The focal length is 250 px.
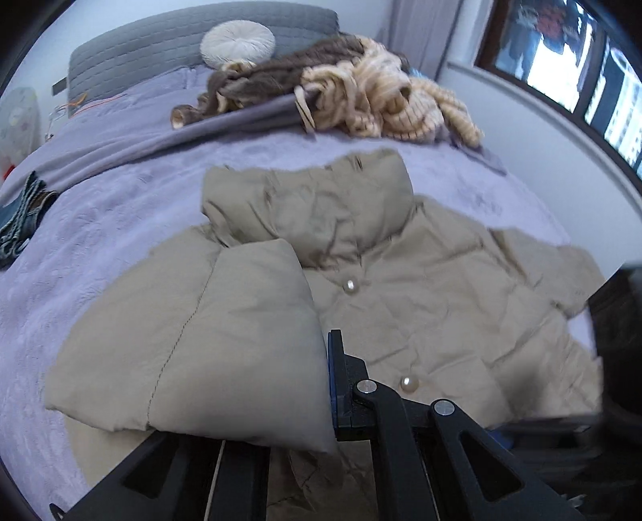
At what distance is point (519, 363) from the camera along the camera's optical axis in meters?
0.17

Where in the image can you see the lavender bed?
(100, 225)

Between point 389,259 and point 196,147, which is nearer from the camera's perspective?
point 389,259

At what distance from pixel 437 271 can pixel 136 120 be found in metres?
0.83

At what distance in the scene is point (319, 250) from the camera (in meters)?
0.22

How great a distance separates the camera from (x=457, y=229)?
26.9cm

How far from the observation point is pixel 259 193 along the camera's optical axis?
0.700 ft

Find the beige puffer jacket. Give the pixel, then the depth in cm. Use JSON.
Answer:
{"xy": [401, 289], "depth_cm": 23.2}

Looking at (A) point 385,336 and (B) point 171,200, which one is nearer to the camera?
(A) point 385,336

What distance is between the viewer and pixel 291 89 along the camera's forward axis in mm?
387

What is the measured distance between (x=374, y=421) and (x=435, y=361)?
0.15m

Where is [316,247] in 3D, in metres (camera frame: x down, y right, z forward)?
(-0.023, -0.005, 0.216)

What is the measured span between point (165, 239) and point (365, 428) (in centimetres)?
28.0

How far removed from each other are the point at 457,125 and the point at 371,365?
0.69 metres

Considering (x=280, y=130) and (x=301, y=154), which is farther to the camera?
(x=280, y=130)

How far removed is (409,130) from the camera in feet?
1.64

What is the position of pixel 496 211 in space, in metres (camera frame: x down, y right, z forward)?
(-0.120, 0.337, 0.383)

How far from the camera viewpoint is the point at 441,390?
0.17 meters

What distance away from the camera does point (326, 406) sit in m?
0.07
